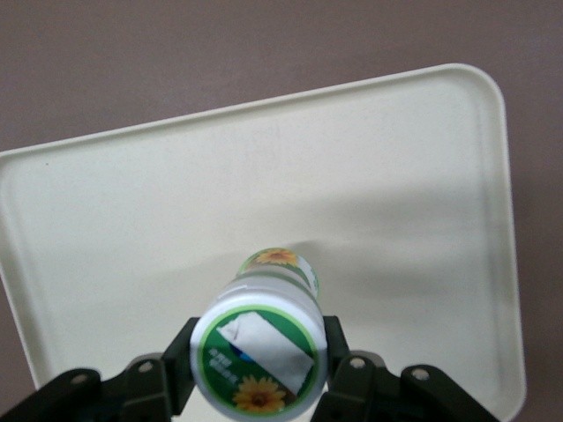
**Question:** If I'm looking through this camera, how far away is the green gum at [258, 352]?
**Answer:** Around 5.0 inches.

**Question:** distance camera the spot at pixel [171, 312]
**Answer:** Around 10.7 inches.

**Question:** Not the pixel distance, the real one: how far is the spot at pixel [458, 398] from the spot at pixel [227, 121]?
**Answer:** Around 8.4 inches.

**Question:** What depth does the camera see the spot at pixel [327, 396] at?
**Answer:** Around 3.3 inches.

